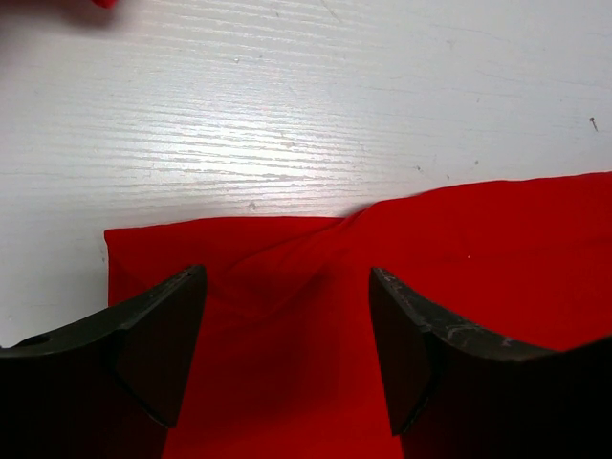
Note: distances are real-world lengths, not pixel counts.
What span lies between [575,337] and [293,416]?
184 mm

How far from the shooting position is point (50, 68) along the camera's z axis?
15.6cm

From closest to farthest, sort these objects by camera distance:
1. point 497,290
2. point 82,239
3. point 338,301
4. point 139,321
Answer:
point 139,321, point 82,239, point 338,301, point 497,290

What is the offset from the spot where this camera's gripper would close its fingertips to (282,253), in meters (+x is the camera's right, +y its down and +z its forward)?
(-0.003, -0.007, 0.036)

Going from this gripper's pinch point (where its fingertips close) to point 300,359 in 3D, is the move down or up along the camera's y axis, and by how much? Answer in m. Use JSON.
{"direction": "down", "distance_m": 0.048}

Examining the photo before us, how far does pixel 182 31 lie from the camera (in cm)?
16.7

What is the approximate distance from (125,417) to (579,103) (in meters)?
0.28

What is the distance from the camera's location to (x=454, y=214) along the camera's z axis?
208 mm

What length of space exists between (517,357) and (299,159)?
0.14m

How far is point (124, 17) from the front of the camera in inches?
6.35

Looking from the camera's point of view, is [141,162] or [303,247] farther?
[303,247]

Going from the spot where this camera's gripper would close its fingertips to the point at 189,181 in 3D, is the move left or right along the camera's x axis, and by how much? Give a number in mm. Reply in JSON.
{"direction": "left", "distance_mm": 45}

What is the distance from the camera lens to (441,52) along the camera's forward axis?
0.20m

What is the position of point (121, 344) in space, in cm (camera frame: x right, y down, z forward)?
(-3.9, 2.5, 8.2)

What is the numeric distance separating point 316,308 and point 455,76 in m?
0.15

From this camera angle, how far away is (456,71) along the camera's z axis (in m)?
0.20

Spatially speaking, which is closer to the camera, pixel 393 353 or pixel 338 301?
pixel 393 353

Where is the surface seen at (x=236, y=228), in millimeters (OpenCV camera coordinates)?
(-30, -2, 180)

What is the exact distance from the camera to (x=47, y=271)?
16.1 cm

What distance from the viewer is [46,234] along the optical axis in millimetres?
160

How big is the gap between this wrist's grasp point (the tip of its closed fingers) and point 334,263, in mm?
49

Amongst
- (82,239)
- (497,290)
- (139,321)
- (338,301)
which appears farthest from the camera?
(497,290)

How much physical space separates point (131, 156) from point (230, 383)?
4.61 inches

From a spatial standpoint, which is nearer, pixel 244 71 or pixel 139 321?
pixel 139 321

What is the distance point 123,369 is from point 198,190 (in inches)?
4.14

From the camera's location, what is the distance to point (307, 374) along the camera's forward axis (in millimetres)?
194

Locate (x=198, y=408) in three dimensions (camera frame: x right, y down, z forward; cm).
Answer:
(-4.9, 8.5, 18.0)
